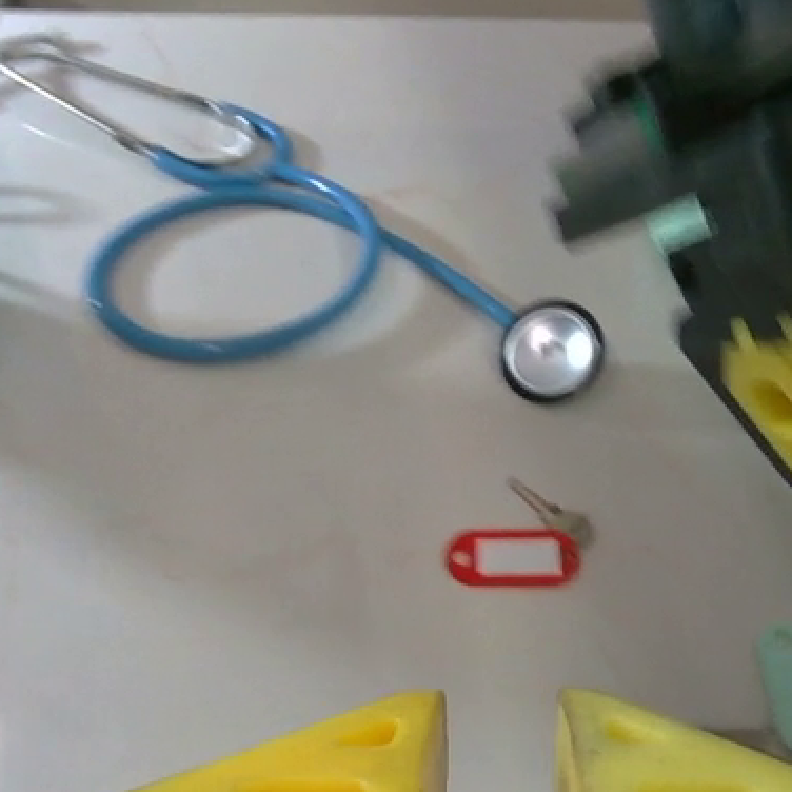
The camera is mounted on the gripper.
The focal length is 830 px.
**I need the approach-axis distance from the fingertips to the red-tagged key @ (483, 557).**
Roughly 18.1 centimetres.

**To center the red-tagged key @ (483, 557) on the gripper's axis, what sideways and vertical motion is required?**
Left 0.6 centimetres and down 10.2 centimetres.

